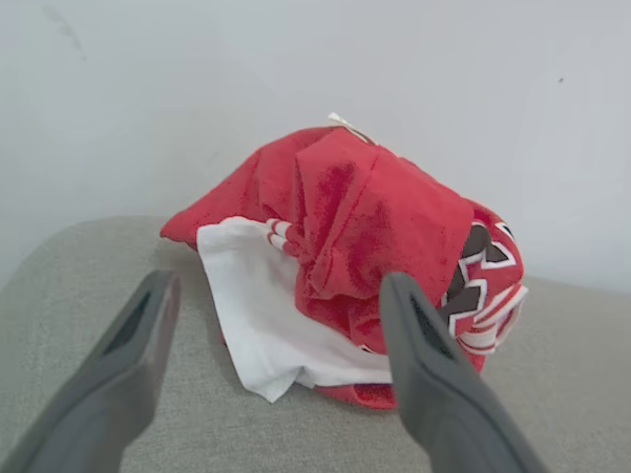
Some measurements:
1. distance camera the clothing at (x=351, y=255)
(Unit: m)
0.241m
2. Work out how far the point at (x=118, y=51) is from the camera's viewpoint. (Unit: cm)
45.4cm
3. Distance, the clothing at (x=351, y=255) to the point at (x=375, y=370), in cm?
7.3cm
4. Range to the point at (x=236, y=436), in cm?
24.2cm
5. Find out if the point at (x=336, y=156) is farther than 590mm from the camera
Nope
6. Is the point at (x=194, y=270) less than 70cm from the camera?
Yep
